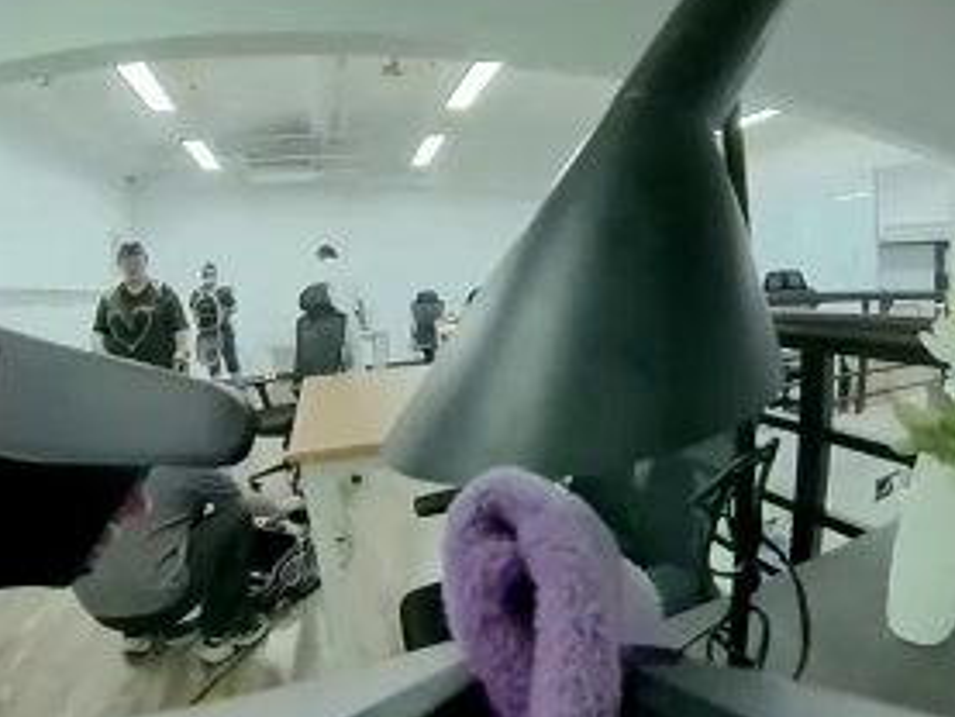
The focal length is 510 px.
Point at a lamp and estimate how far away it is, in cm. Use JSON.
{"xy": [618, 339], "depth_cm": 14.6}
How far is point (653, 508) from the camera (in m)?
0.982
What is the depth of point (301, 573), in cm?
181.2
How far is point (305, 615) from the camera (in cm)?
165.2
